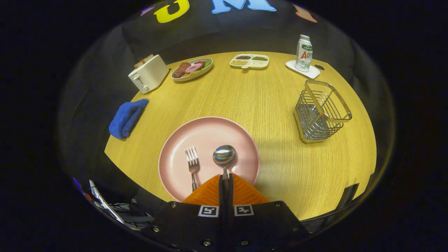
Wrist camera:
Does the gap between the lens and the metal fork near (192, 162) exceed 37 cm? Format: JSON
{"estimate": false}
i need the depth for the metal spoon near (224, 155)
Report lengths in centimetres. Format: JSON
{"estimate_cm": 16.9}
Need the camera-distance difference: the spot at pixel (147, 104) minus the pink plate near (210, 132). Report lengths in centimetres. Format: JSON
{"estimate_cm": 14.1}
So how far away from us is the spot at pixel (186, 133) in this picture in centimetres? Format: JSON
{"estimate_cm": 22.9}
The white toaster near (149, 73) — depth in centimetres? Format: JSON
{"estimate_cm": 34.0}
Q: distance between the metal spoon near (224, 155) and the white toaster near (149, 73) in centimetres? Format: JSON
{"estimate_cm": 48.5}
